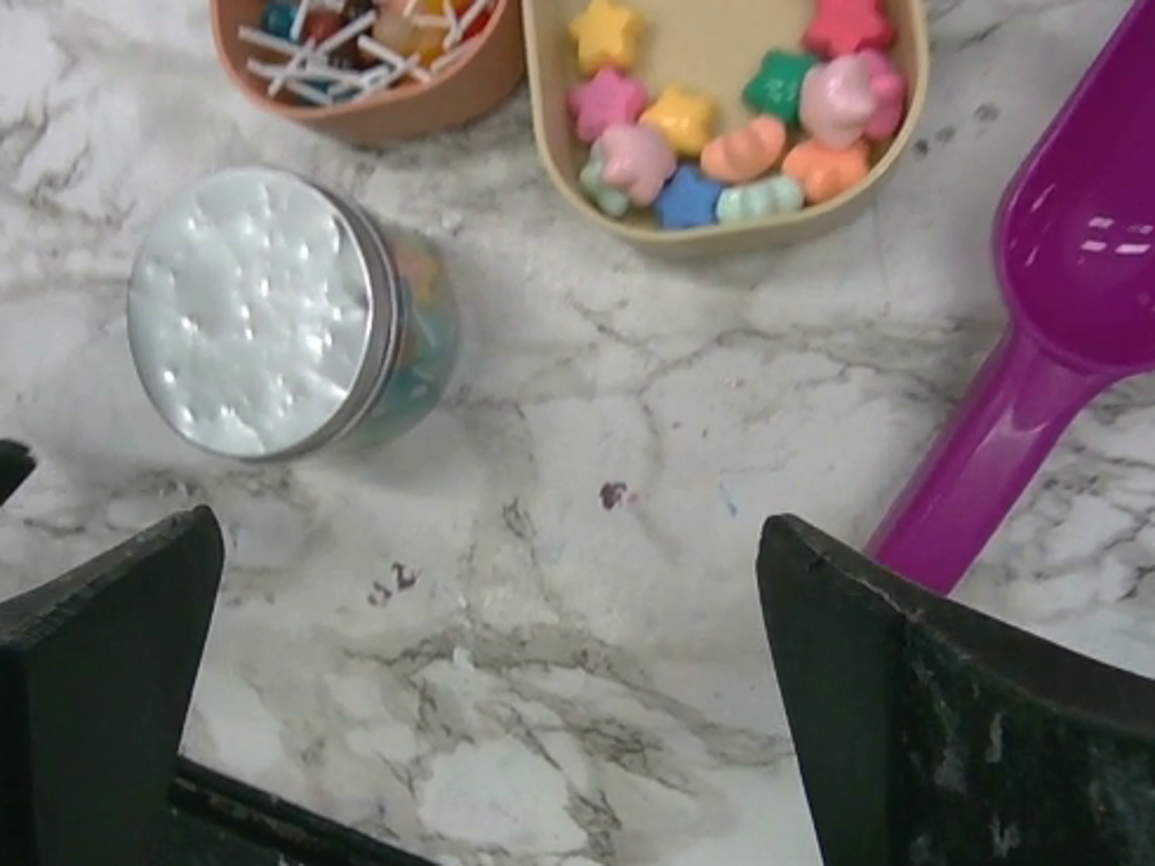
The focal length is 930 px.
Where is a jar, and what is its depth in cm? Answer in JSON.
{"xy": [290, 321], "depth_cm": 25.6}
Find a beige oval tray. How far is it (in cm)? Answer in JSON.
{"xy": [718, 3], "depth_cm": 27.8}
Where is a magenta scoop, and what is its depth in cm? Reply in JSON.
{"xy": [1132, 215], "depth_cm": 23.2}
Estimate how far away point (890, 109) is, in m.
0.246
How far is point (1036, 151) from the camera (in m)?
0.219
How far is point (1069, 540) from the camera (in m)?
0.256
